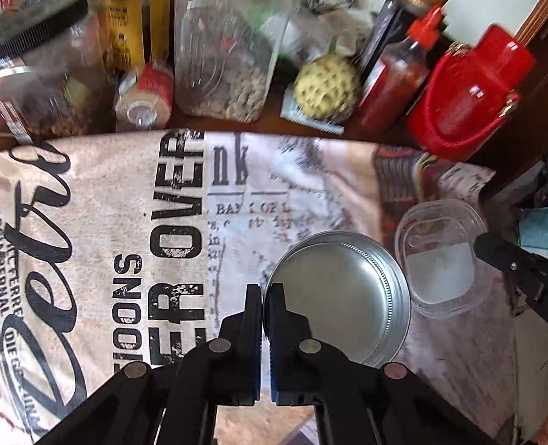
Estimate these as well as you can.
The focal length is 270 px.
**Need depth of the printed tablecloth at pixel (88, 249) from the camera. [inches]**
Roughly 6.9 inches

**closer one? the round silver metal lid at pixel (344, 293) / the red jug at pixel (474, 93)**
The round silver metal lid

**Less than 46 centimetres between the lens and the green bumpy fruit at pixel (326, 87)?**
Yes

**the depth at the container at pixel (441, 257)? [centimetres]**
Roughly 24.6 centimetres

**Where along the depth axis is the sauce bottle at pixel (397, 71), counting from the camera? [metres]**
Roughly 0.238 metres

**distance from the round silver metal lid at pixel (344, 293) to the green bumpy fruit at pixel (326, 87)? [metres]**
Roughly 0.196 metres

